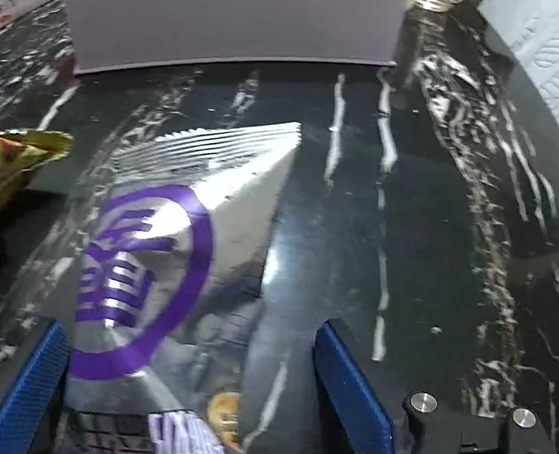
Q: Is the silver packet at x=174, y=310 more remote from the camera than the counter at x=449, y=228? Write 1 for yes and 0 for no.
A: 0
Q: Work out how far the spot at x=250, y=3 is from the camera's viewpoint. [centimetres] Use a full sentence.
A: From the viewpoint of this photo, the spot at x=250, y=3 is 20.1 cm away.
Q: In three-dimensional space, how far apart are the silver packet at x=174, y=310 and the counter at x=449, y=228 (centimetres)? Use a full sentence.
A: The segment joining the silver packet at x=174, y=310 and the counter at x=449, y=228 has a length of 13.5 cm.
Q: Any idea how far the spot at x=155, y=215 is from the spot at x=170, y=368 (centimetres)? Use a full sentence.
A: In the real scene, the spot at x=155, y=215 and the spot at x=170, y=368 are separated by 3.6 cm, point to point.
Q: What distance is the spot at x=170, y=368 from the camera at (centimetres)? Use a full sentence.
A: The range from the camera to the spot at x=170, y=368 is 7.9 cm.
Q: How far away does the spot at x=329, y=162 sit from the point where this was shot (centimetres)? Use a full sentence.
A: In camera coordinates, the spot at x=329, y=162 has a depth of 18.2 cm.
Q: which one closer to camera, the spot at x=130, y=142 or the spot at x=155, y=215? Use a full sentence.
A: Of the two, the spot at x=130, y=142 and the spot at x=155, y=215, the one nearest the camera is the spot at x=155, y=215.
